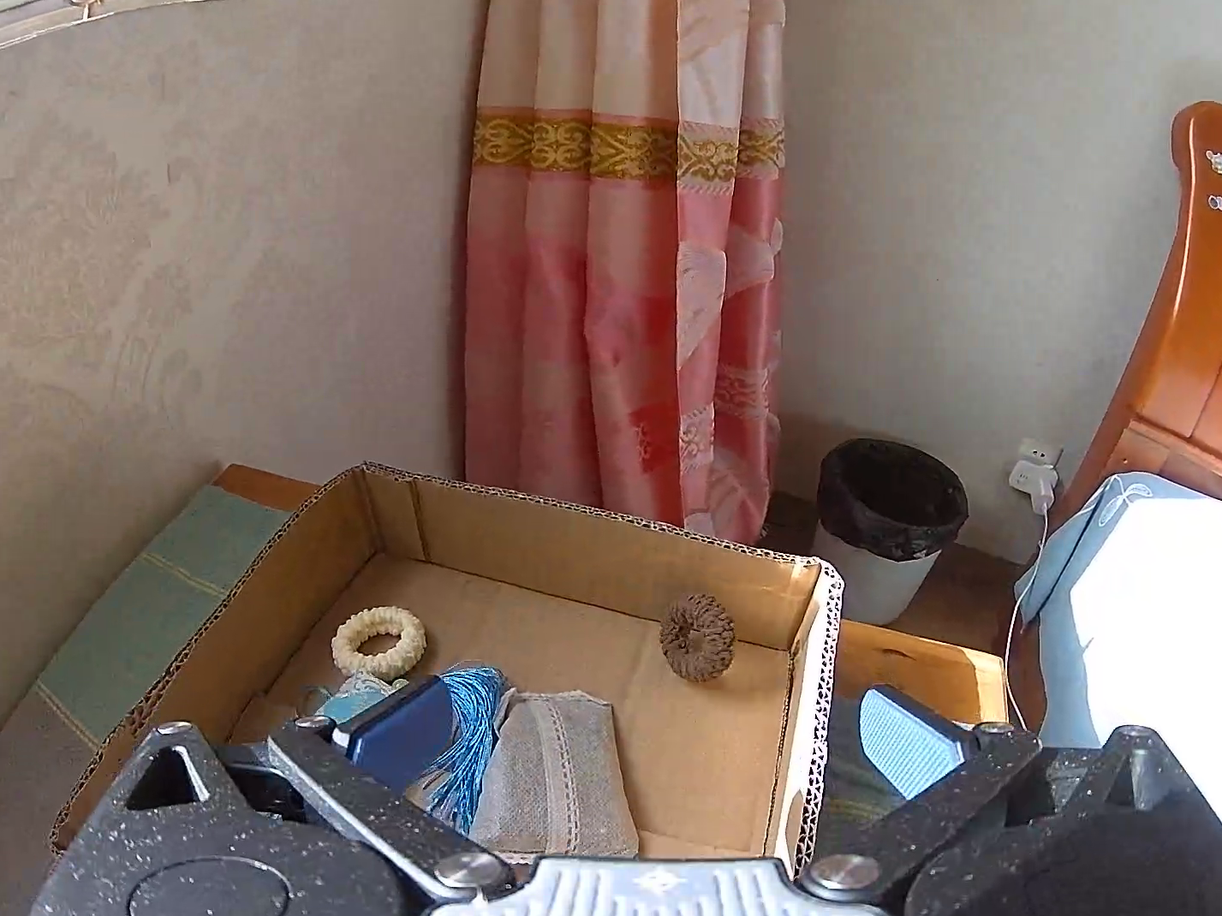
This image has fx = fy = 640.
For my lab report, what is the width of the brown scrunchie at x=696, y=628? 3.6 centimeters
What depth would a depth sensor at the camera report for the cardboard box at x=553, y=593? 32.9 centimeters
